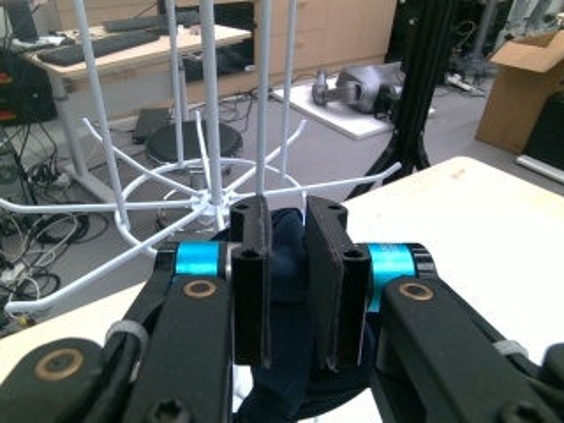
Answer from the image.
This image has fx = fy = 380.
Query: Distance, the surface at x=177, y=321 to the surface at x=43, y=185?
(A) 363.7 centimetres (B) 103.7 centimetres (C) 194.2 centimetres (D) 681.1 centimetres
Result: C
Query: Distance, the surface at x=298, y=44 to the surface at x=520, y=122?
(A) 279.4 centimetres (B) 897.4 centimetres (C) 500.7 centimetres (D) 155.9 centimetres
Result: D
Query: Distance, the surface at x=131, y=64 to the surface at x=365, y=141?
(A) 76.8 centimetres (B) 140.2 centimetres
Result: B
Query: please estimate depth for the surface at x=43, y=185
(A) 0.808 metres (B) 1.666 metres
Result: B
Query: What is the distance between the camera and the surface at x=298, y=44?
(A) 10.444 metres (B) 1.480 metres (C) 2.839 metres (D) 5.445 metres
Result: C
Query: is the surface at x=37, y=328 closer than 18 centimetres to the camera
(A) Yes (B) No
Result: B
